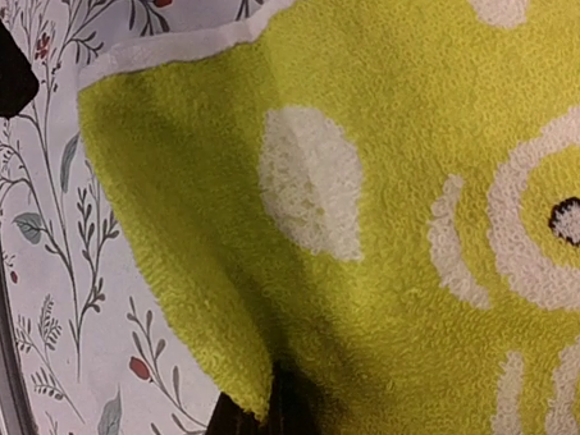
The towel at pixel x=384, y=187 is to the right of the end effector, true? Yes
From the camera's perspective on the wrist, up or down to point at the towel? Up
How far is the towel beyond where the jaws currently end, along the gripper axis, in mm? 11 mm
